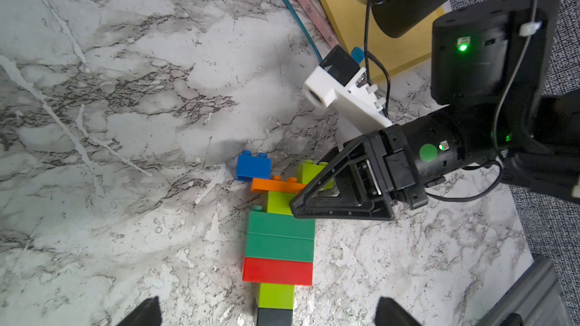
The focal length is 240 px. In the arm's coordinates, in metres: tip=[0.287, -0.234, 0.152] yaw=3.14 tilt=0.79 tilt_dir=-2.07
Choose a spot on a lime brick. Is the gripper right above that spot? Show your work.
Lime brick: at (274, 295)
Going straight down, the gripper lands at: (197, 263)
Offset right in the picture ≈ 0.064 m
Offset up in the picture ≈ -0.025 m
Picture right, in the arm's axes = (cos(yaw), sin(yaw)) = (cos(3.14), sin(3.14)) = (-1.000, 0.002)
Picture up, in the arm's axes = (-sin(yaw), cos(yaw)) = (-0.002, -1.000)
Move = offset right × picture right + offset up × picture up = 0.064 × (-1.000, 0.002) + (-0.025) × (-0.002, -1.000) = (-0.064, 0.025) m
New position = tip + move = (0.287, -0.234) + (-0.064, 0.025) = (0.223, -0.209) m
Distance to move = √((-0.064)² + 0.025²) = 0.069 m
Lined up (within 0.02 m)? 0.069 ≥ 0.02, so no
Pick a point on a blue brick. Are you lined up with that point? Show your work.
Blue brick: at (253, 167)
Going straight down, the gripper lands at: (197, 263)
Offset right in the picture ≈ 0.045 m
Offset up in the picture ≈ 0.083 m
Picture right, in the arm's axes = (cos(yaw), sin(yaw)) = (cos(3.14), sin(3.14)) = (-1.000, 0.002)
Picture up, in the arm's axes = (-sin(yaw), cos(yaw)) = (-0.002, -1.000)
Move = offset right × picture right + offset up × picture up = 0.045 × (-1.000, 0.002) + 0.083 × (-0.002, -1.000) = (-0.045, -0.083) m
New position = tip + move = (0.287, -0.234) + (-0.045, -0.083) = (0.242, -0.317) m
Distance to move = √((-0.045)² + (-0.083)²) = 0.094 m
Lined up (within 0.02 m)? 0.094 ≥ 0.02, so no
